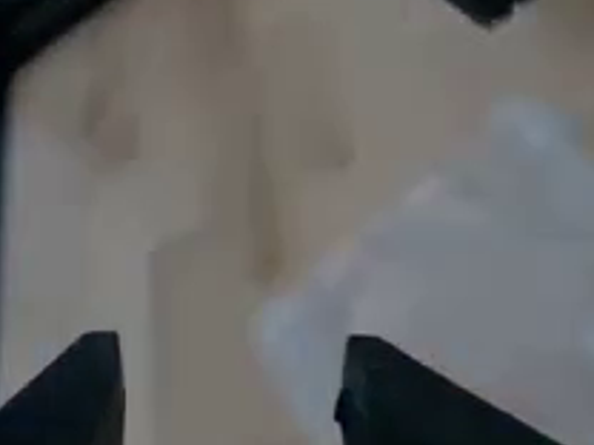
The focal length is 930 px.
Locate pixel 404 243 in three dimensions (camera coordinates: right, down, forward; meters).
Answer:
(0.043, 0.009, 0.406)

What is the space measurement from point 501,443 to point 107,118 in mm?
523

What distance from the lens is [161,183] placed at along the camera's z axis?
20.33 inches

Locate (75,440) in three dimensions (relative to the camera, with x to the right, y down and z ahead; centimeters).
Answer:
(-1.8, 1.8, 7.4)

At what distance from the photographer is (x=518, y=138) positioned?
400 mm

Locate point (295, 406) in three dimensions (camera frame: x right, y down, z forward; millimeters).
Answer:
(-2, 78, 398)

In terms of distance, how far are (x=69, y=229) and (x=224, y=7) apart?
0.163 m

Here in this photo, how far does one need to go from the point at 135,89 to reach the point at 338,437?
282 mm

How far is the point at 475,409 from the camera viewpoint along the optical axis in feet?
0.280

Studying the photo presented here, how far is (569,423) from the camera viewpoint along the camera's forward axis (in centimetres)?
33.4

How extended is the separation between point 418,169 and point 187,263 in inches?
5.06

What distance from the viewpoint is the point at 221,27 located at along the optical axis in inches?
21.70

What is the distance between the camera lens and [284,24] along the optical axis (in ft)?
1.704

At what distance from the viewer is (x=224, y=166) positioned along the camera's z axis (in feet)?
1.618

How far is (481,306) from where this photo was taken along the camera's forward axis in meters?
0.373

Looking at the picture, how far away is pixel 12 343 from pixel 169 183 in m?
0.134

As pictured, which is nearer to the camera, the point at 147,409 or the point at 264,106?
the point at 147,409

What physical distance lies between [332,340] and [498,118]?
0.383ft

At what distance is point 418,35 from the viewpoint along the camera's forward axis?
1.506ft
